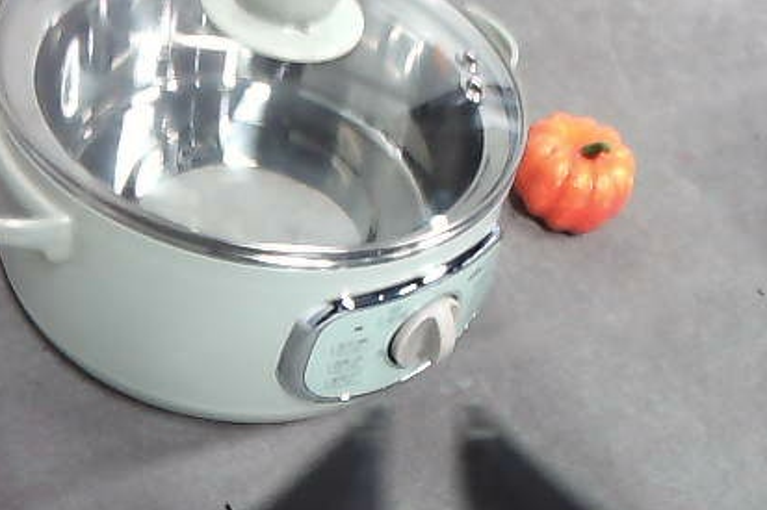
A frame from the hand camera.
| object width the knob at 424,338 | 4 cm |
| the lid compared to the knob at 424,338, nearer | The knob |
